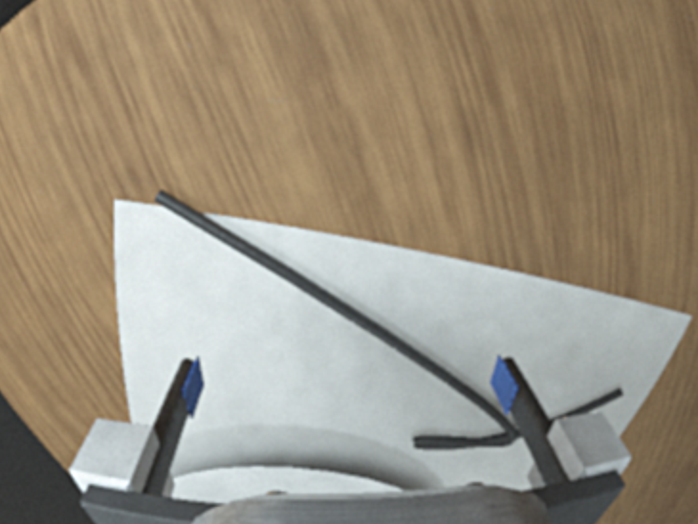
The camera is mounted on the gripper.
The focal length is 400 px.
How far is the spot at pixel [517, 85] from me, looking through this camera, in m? Roughly 0.16 metres.
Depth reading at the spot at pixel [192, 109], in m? Roughly 0.16 metres.
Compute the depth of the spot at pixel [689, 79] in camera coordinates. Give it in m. Roughly 0.15 metres.
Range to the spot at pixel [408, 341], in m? Roughly 0.20 metres.
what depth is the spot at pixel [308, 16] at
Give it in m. Roughly 0.14 metres.
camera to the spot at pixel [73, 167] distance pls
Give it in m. Roughly 0.16 metres.
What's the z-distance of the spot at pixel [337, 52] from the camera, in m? Roughly 0.15 metres.
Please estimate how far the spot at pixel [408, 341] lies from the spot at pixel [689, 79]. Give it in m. Roughly 0.22 metres.
